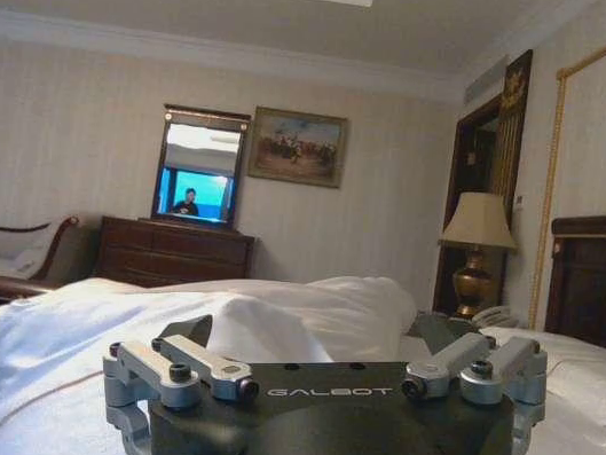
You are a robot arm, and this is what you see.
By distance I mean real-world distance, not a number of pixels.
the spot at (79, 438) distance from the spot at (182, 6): 3.46 m
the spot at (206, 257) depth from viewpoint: 3.30 m
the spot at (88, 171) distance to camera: 3.74 m
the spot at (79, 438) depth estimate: 0.33 m
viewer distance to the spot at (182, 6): 3.22 m
